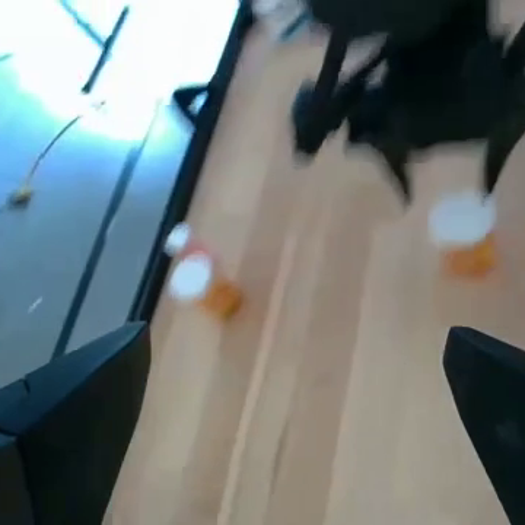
Looking at the fingertips, which is closer: the white cap at (191,276) or the white-capped orange bottle at (461,223)?
the white-capped orange bottle
